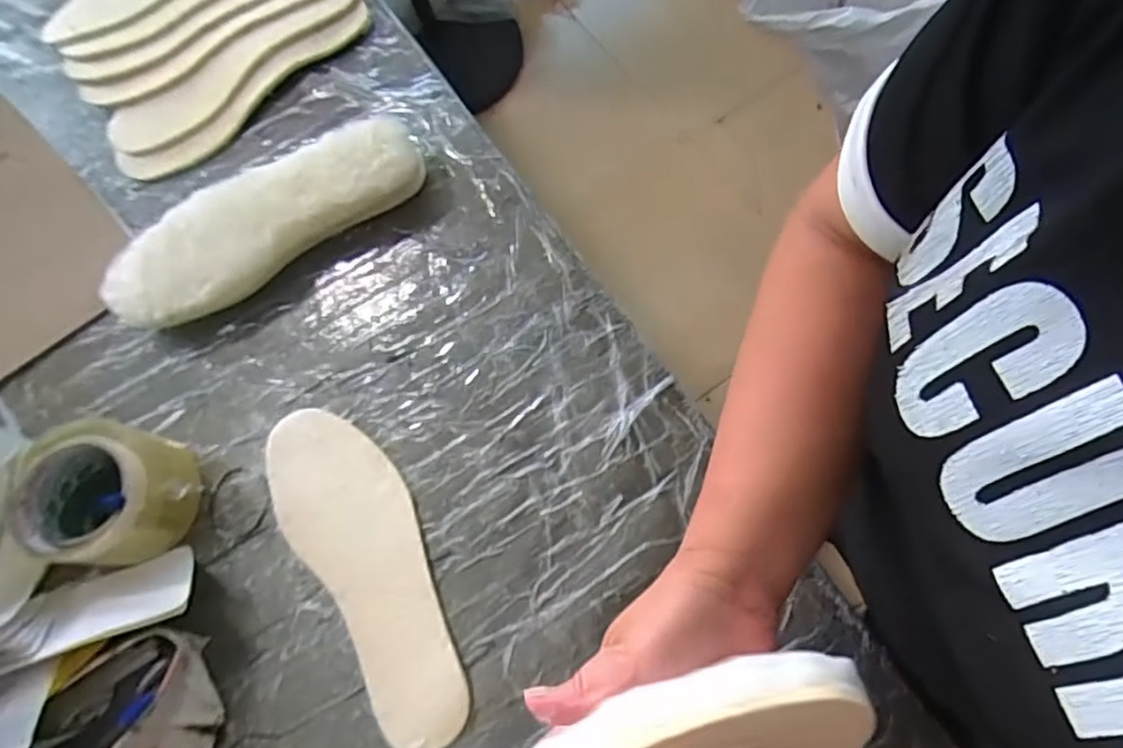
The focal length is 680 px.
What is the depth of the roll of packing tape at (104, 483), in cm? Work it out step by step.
Opposite edges: (10, 489), (203, 489)
Real span ≈ 14.4 cm
Span in pixels = 203 - 10 = 193 px
Depth = focal length × real span / span in pixels = 680 × 14.4 / 193 = 50.7 cm
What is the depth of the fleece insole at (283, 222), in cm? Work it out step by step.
Opposite edges: (110, 312), (409, 132)
Real span ≈ 30.4 cm
Span in pixels = √((409 - 110)² + (312 - 132)²) = 349 px
Depth = focal length × real span / span in pixels = 680 × 30.4 / 349 = 59.2 cm
